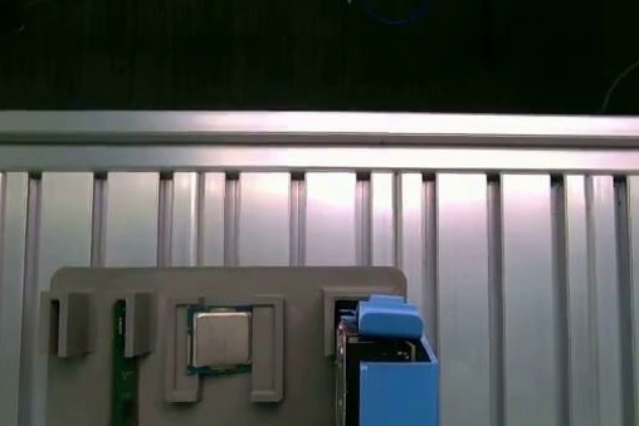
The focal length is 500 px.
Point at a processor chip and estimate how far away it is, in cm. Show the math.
Position in the image: (219, 337)
Endpoints: (221, 309), (221, 368)
Apparent size = 368 − 309 = 59 px
Physical size ≈ 3.3 cm
Distance from the camera = focal length × physical size ÷ apparent size = 500 × 3.3 ÷ 59 = 28.0 cm
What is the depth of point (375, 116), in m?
0.303
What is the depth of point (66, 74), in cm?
110.6
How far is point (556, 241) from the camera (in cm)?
30.5
